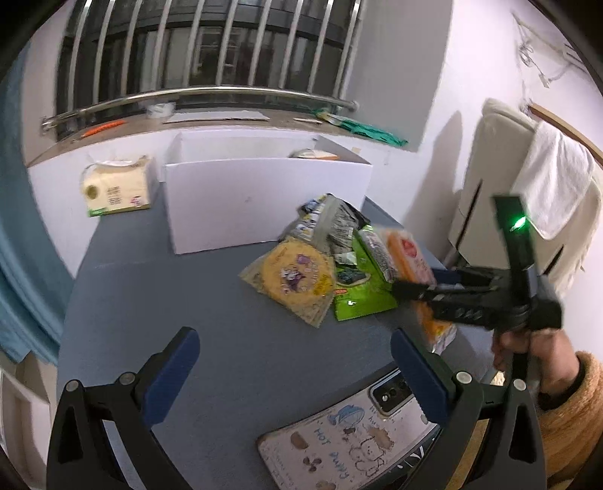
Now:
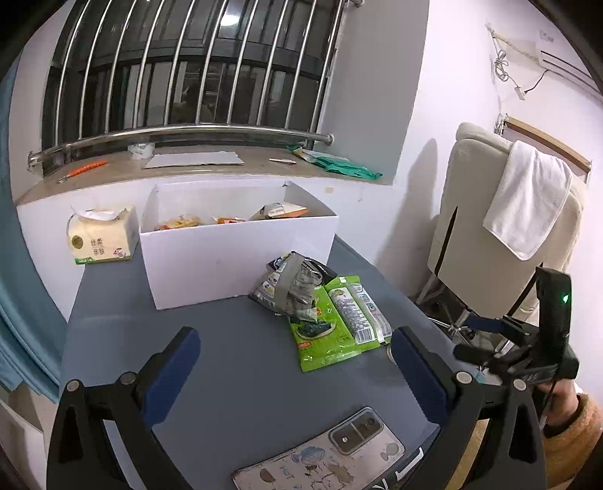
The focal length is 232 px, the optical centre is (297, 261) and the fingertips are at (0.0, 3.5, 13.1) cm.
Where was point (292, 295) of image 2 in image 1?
[332, 237]
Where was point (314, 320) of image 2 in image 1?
[354, 265]
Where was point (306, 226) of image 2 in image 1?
[340, 170]
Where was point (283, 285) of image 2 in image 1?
[322, 226]
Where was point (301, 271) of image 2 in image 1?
[338, 214]
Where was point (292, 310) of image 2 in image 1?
[329, 254]
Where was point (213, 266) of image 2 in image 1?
[242, 205]
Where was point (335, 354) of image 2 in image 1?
[372, 305]
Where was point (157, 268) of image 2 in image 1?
[183, 203]
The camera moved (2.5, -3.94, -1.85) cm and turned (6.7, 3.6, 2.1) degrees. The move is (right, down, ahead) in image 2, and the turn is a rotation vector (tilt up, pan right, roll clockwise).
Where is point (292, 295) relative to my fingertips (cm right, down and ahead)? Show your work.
Match in image 1: (332, 237)
Lens distortion: small
With the camera's turn undone = (332, 237) rotated by (-6.7, -3.6, -2.1) degrees = (317, 263)
Shift in y = 263 − 295 = -32 px
Pixels from centre = 263 − 261 = 2 px
Depth = (focal length × move down − pixels from centre × move ahead) / shift = (232 × (-3.94) − 2 × (-1.85)) / (-32) = (-914.08 − (-3.7)) / (-32) = -910.38 / (-32) = 28.4 cm
Right of the camera ≈ -0.5 cm
Down from the camera ≈ 4.3 cm
From the fingertips = (right, down, depth) − fingertips = (-0.5, 4.3, 28.4) − (0.0, 3.5, 13.1) = (-0.5, 0.8, 15.3) cm
Would closing now pinch that exact spot? no
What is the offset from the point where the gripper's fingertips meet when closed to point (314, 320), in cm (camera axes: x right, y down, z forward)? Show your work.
Match in image 1: (354, 265)
Lens distortion: small
With the camera's turn undone = (354, 265) rotated by (-6.7, -3.6, -2.1) degrees = (340, 290)
Shift in y = 290 − 320 = -30 px
Pixels from centre = 290 − 261 = 29 px
Depth = (focal length × move down − pixels from centre × move ahead) / shift = (232 × (-3.94) − 29 × (-1.85)) / (-30) = (-914.08 − (-53.65)) / (-30) = -860.43 / (-30) = 28.7 cm
Right of the camera ≈ 2.2 cm
Down from the camera ≈ 7.6 cm
From the fingertips = (right, down, depth) − fingertips = (2.2, 7.6, 28.7) − (0.0, 3.5, 13.1) = (2.2, 4.1, 15.6) cm
Would closing now pinch that exact spot? no
